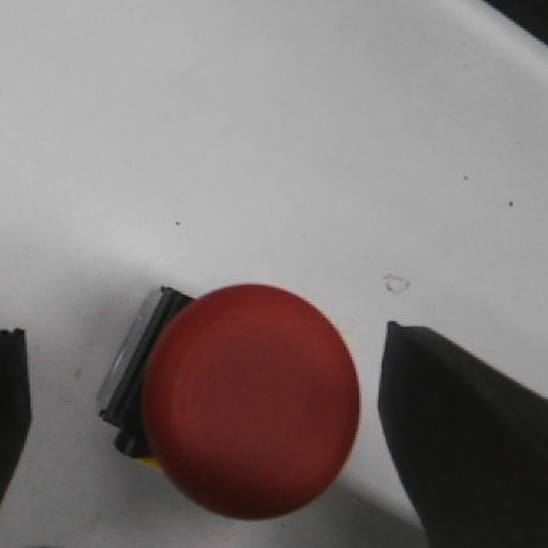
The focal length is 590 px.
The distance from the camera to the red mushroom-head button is 4.0 inches.
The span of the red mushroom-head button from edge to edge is 1.5 inches.
